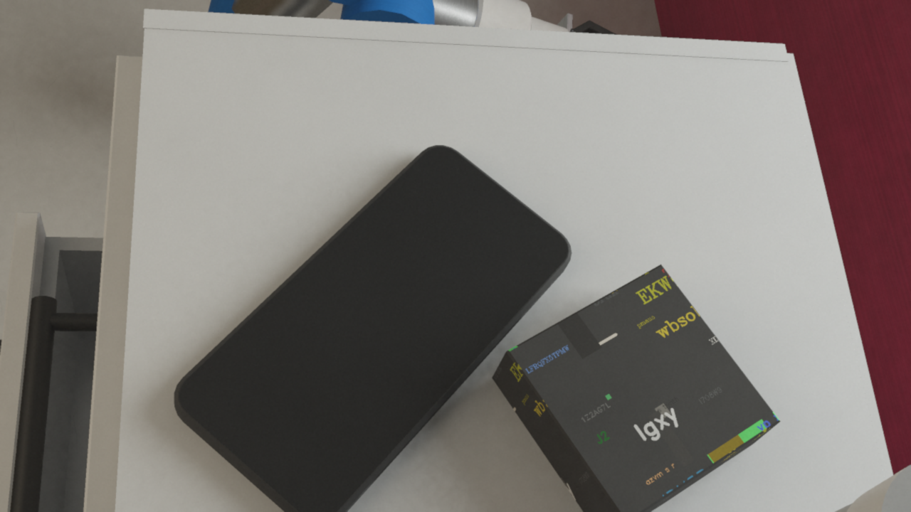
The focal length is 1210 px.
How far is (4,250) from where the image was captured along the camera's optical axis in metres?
1.223

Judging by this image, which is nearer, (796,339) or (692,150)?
(796,339)

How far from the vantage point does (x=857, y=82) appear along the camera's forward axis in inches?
41.11

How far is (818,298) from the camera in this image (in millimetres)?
510

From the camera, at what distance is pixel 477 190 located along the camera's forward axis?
0.495m

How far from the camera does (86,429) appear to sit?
713mm

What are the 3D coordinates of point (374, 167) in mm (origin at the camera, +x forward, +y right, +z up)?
(501, -34, 37)

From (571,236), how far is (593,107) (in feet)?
0.222

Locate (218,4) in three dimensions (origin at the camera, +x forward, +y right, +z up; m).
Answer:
(1.129, -0.221, 0.235)

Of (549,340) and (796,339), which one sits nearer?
(549,340)

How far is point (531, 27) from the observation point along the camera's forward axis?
109.7cm

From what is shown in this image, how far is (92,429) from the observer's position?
1.454 feet

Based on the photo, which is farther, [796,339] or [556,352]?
[796,339]

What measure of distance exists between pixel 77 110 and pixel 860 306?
0.829 m

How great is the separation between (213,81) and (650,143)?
19.0 cm

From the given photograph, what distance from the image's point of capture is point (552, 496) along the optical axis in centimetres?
44.9

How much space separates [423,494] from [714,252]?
0.542ft
